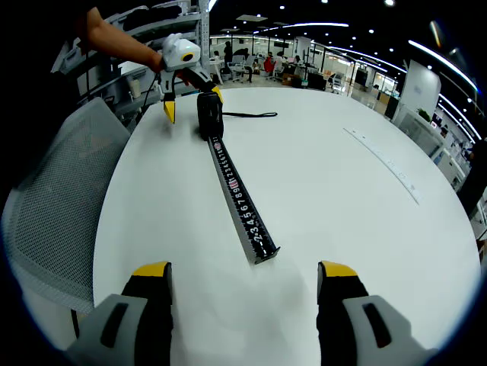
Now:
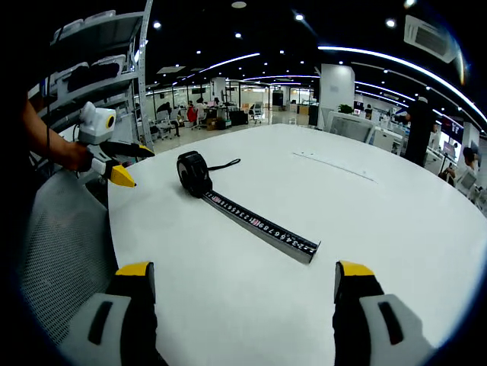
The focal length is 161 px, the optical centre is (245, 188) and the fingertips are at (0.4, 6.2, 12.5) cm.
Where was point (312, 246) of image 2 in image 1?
[270, 246]
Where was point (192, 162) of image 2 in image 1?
[213, 102]
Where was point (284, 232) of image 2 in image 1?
[253, 210]
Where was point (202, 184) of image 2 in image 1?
[213, 127]
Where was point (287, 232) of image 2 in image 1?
[254, 212]
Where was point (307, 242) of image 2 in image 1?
[267, 237]
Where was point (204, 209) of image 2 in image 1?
[202, 153]
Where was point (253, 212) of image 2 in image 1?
[238, 172]
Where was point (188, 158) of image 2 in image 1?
[210, 98]
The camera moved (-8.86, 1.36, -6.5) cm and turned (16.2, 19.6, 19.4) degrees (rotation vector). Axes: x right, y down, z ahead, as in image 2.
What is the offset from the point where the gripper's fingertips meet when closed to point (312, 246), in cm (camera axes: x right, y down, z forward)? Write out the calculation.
In image 1: (270, 246)
Lens distortion: too large to triangulate
Estimated depth ≈ 19.3 cm
Right of the camera ≈ 8.9 cm
Down from the camera ≈ 7.7 cm
Offset = (right, down, depth) - fingertips = (8.9, 7.7, 19.3) - (0.4, 6.2, 12.5) = (8.5, 1.5, 6.8) cm
Between the fingers? no
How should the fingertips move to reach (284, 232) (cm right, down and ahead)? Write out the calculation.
In image 1: (253, 210)
Lens distortion: small
Without the rotation = (253, 210) rotated by (-16.2, -19.6, -19.4) degrees = (212, 266)
Parallax in x = 212 - 284 = -72 px
Pixels from centre = 212 - 245 = -33 px
Depth = (focal length · move right - pixels from centre · move ahead) / parallax = (161 · (-8.86) - (-33) · (-6.5)) / (-72) = (-1426.46 - 214.5) / (-72) = -1640.96 / (-72) = 22.8 cm
Right of the camera ≈ 5.8 cm
Down from the camera ≈ 6.5 cm
Offset = (right, down, depth) - fingertips = (5.8, 6.5, 22.8) - (0.4, 6.2, 12.5) = (5.4, 0.3, 10.3) cm
Between the fingers? no
